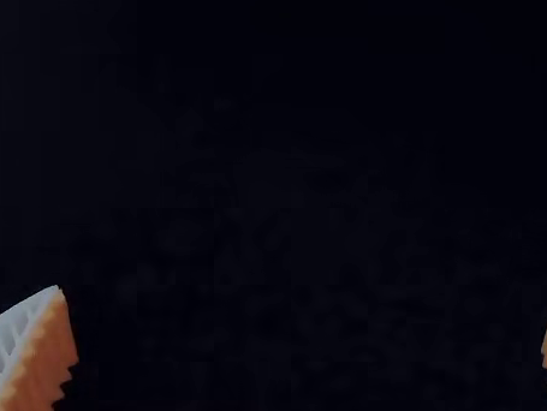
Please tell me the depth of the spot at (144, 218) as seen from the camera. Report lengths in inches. About 10.1 in from the camera.
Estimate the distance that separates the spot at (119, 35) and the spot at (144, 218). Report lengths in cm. That's roughly 12.7 cm.
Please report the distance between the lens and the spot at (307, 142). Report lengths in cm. I'd say 26.9 cm.
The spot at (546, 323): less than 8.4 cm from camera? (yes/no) no
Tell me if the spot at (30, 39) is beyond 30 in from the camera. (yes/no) no
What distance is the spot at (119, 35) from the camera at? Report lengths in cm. It's about 33.4 cm away.
